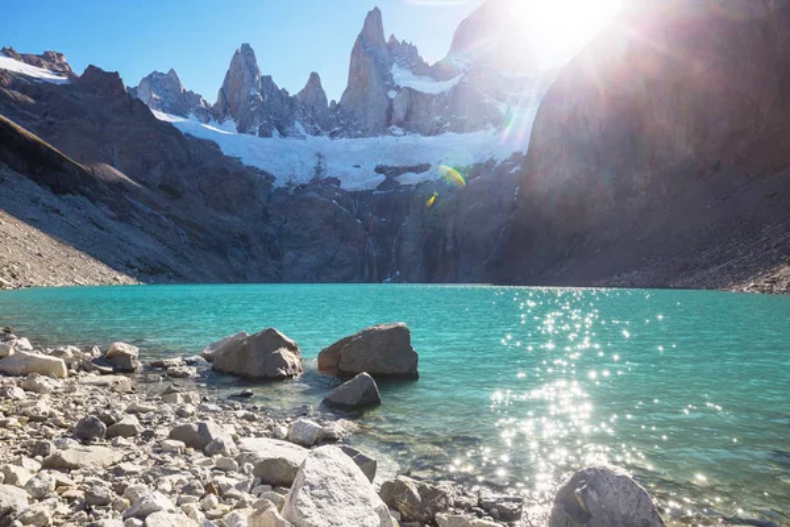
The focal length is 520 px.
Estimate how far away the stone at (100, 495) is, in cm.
678.3
